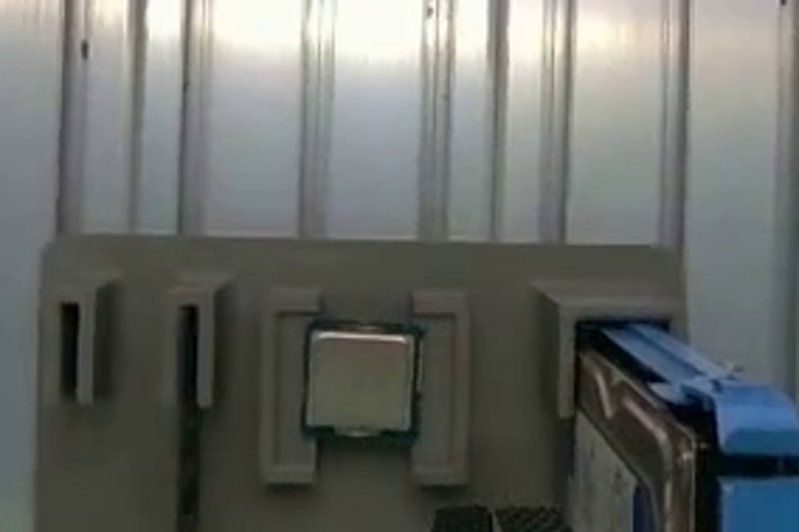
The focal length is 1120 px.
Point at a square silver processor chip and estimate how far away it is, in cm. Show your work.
Pixel: (358, 364)
Edge pixels: (361, 327), (361, 434)
Size in pixels = 434 − 327 = 107 px
Physical size ≈ 3.3 cm
Depth = focal length × physical size ÷ size in pixels = 1120 × 3.3 ÷ 107 = 34.5 cm
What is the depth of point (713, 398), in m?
0.219
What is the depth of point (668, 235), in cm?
37.5
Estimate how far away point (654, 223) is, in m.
0.372
